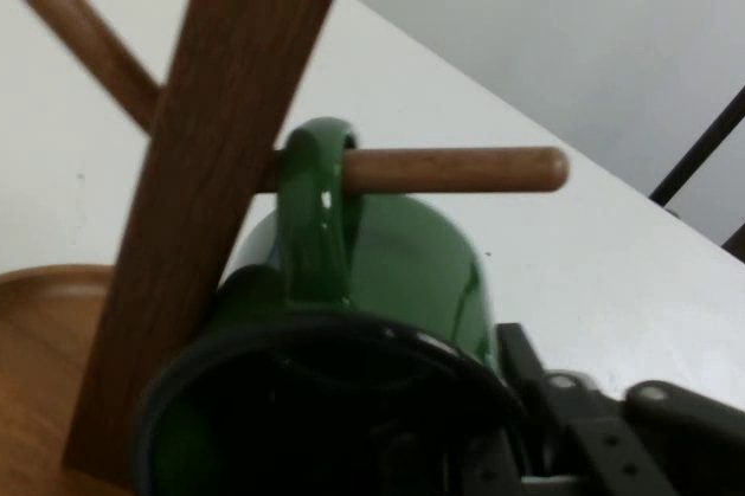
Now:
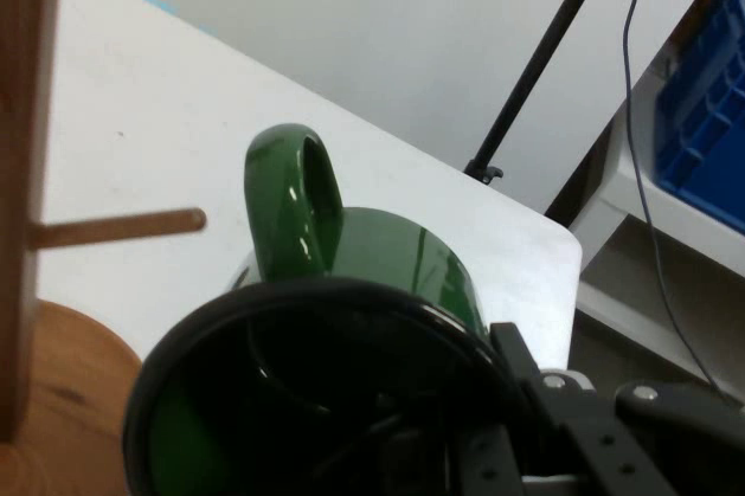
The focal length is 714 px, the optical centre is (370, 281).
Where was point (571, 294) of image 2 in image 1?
out of view
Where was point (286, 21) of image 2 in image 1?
[436, 26]
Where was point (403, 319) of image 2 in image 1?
moved
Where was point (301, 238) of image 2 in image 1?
moved
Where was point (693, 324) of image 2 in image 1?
out of view
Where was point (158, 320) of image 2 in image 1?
hidden
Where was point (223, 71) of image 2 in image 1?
[394, 54]
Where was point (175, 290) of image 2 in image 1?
hidden
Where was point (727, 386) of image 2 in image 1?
out of view
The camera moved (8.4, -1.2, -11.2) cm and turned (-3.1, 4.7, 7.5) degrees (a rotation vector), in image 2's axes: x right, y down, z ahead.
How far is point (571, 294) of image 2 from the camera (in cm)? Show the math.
Same point in image 1: out of view, so can't triangulate
Estimated depth ≈ 63.8 cm
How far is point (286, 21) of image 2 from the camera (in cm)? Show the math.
Same point in image 1: (436, 26)
Lens distortion: small
With the camera's turn undone = (436, 26) rotated by (3.1, -4.7, -7.5) degrees = (341, -20)
Disparity in x = 341 − 286 = 55 px
Pixels from centre = 341 − 370 = -29 px
Depth = (focal length × move right − pixels from centre × move ahead) ÷ disparity = (714 × 8.4 − (-29) × (-11.2)) ÷ 55 = (5997.6 − 324.8) ÷ 55 = 5672.8 ÷ 55 = 103.1 cm
